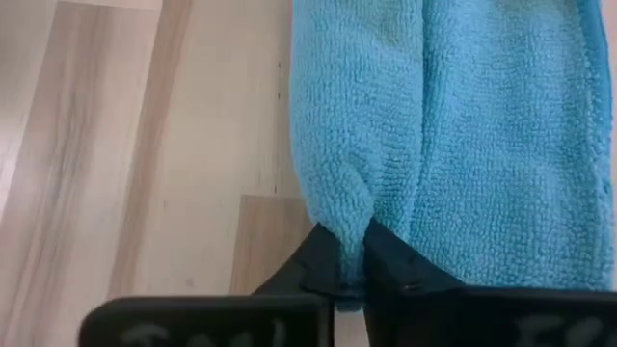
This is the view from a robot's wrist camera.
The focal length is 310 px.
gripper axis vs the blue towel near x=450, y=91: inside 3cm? nope
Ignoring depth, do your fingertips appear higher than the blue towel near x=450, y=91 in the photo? Nope.
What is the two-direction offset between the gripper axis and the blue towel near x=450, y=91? Move 4.6cm right and 4.3cm up.
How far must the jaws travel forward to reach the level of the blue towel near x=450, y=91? Something like 3.2cm.
